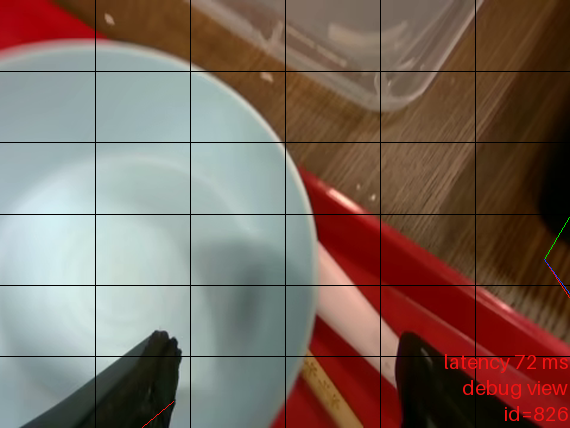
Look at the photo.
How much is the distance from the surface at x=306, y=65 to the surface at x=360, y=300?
Approx. 4.2 inches.
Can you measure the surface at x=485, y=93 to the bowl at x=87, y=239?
Approx. 7.5 inches.
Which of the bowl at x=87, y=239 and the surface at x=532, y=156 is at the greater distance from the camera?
The surface at x=532, y=156.
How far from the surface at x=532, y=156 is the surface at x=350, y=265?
Approx. 4.3 inches.
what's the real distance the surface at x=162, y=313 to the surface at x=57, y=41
Approx. 4.5 inches.
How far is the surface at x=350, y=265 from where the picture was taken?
Approx. 6.1 inches.
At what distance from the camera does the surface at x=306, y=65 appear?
Approx. 7.0 inches.
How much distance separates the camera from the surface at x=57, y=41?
Approx. 6.0 inches.
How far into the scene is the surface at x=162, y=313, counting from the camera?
Approx. 5.4 inches.
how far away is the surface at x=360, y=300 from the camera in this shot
Approx. 5.7 inches.
